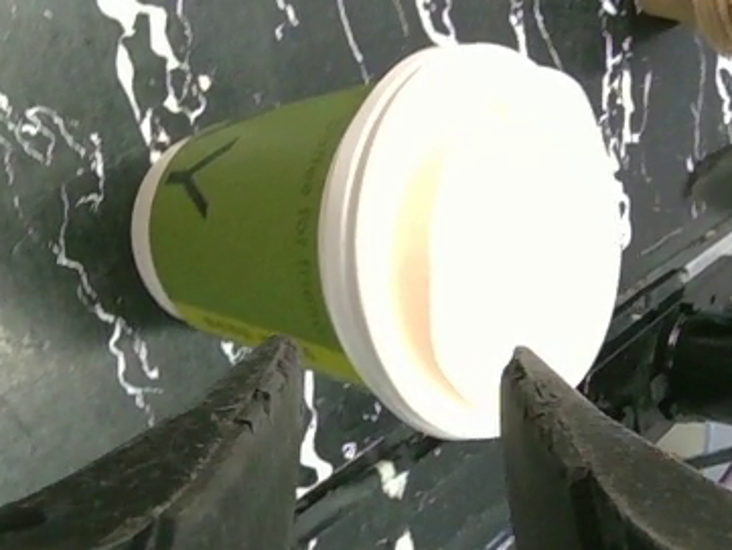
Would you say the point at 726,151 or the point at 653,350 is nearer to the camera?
the point at 726,151

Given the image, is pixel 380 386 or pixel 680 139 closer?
pixel 380 386

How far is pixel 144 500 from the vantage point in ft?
0.270

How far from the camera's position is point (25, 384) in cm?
24.0

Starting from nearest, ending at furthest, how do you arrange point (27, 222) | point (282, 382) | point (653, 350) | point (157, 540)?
1. point (157, 540)
2. point (282, 382)
3. point (27, 222)
4. point (653, 350)

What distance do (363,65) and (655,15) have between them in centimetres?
23.1

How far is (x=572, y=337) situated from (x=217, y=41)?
0.485 ft

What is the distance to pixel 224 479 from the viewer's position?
93 millimetres

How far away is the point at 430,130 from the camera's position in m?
0.175

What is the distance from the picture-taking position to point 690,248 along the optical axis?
0.520 m

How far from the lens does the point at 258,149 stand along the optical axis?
21.1cm

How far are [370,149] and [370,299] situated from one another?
0.029 meters

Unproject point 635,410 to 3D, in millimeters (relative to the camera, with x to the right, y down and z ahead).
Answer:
(148, 74, 474)

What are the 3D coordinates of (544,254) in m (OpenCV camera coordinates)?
(0.040, -0.005, 0.192)

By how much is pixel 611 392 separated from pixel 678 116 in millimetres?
169

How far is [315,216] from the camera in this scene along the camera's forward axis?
7.09 inches

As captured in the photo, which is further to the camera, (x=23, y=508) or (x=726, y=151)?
(x=726, y=151)

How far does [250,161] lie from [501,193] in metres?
0.063

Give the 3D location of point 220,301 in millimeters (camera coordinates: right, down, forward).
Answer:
(-36, 7, 223)

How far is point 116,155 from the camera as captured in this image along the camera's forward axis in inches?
10.01

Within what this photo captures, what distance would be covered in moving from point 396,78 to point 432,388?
0.064 metres

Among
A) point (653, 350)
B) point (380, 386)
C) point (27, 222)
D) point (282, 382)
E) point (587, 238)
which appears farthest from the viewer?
point (653, 350)

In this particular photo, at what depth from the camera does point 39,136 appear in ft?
0.780
